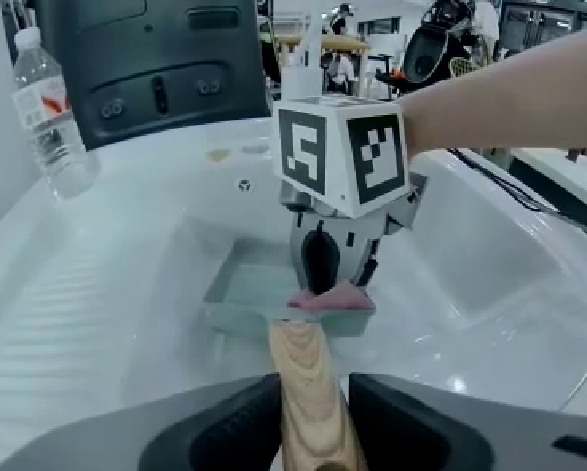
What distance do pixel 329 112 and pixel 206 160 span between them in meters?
0.258

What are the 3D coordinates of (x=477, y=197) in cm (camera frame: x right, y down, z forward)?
(25.0, -5.7, 27.5)

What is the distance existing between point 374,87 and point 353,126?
4115 mm

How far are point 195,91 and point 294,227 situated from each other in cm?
52.1

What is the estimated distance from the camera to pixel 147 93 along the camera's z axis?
49.1cm

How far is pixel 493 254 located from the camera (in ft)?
0.802

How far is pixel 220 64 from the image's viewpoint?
530 mm

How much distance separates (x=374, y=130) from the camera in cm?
13.8

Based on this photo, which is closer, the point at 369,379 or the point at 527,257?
the point at 369,379

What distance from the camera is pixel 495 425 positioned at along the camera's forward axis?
0.042 metres

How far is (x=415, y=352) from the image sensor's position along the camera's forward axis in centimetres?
23.5

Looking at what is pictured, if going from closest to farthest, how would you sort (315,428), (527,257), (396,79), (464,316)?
(315,428)
(527,257)
(464,316)
(396,79)

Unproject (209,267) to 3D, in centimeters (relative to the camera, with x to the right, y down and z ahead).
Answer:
(-12.2, 4.5, 34.0)

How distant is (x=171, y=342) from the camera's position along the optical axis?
7.25 inches

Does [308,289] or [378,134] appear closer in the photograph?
[378,134]

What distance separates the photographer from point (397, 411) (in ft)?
0.209

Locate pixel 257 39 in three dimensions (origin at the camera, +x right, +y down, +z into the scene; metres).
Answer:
(-0.100, -0.506, 0.533)

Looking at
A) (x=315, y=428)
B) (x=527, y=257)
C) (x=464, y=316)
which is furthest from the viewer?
(x=464, y=316)

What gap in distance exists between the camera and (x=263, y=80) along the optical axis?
60.0 cm

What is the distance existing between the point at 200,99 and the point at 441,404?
69.9 centimetres

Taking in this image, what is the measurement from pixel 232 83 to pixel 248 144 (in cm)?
34.0

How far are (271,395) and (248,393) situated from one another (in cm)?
1.3

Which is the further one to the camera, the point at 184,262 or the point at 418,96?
the point at 184,262
